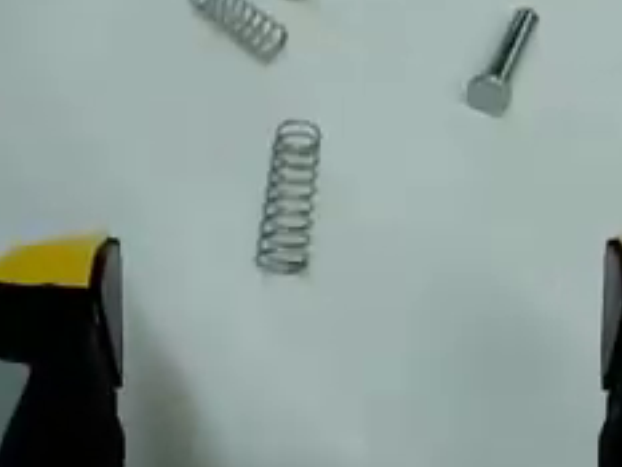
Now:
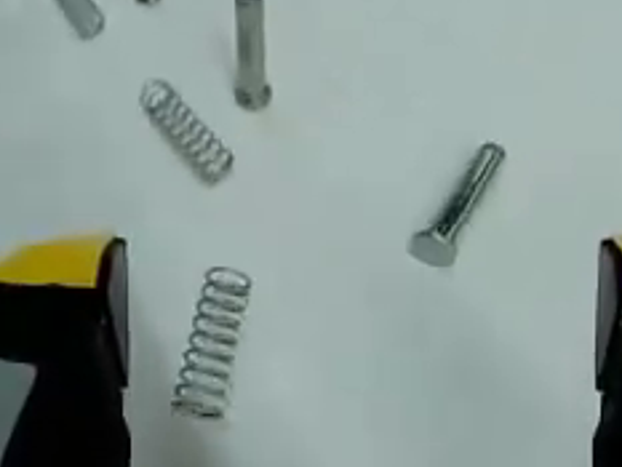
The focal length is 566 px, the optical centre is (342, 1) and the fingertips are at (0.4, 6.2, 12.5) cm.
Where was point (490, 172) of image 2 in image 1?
[528, 28]
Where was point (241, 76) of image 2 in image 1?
out of view
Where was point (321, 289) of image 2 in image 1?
[386, 140]
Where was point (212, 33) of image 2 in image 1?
out of view
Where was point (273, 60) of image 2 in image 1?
out of view
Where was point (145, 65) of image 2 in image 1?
out of view
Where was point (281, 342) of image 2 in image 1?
[345, 208]
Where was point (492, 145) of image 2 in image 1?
[527, 10]
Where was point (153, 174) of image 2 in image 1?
[208, 60]
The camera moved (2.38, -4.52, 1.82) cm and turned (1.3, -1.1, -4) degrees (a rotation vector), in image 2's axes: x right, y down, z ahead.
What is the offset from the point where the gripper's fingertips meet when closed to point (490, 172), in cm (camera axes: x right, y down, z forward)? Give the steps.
In image 1: (528, 28)
Lens distortion: large, but it mostly cancels out here
With the camera's turn undone = (528, 28) rotated by (-1.3, 1.1, 4) degrees = (538, 54)
Shift in y = 54 - 172 = -118 px
Pixels from centre = 54 - 1 = 53 px
Depth = (focal length * move down - pixels from centre * move ahead) / shift = (566 * (-4.52) - 53 * 1.82) / (-118) = (-2558.32 - 96.46) / (-118) = -2654.78 / (-118) = 22.5 cm
Right of the camera ≈ 6.2 cm
Down from the camera ≈ 7.2 cm
From the fingertips = (right, down, depth) - fingertips = (6.2, 7.2, 22.5) - (0.4, 6.2, 12.5) = (5.8, 1.0, 10.0) cm
Between the fingers? no
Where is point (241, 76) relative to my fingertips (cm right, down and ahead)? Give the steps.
In image 1: out of view, so can't triangulate
Depth ≈ 24.1 cm
Right of the camera = (x - centre x) * depth / focal length = (241 - 342) * 24.1 / 566 = -4.3 cm
Down from the camera = (y - centre y) * depth / focal length = (76 - 1) * 24.1 / 566 = 3.2 cm
From the fingertips = (right, down, depth) - fingertips = (-4.3, 3.2, 24.1) - (0.4, 6.2, 12.5) = (-4.7, -3.0, 11.6) cm
Between the fingers? no
